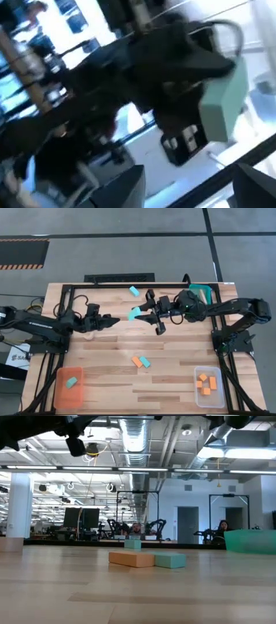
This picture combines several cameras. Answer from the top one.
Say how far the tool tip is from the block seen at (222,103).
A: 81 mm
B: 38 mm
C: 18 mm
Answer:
A
